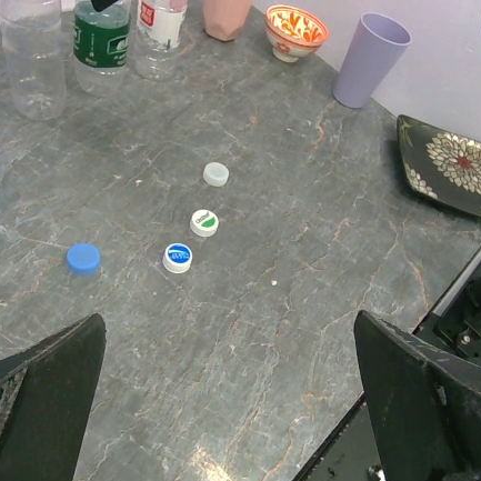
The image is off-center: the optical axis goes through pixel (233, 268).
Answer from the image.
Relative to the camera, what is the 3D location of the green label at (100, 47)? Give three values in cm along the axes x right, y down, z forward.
[-16.3, -26.9, 52.5]

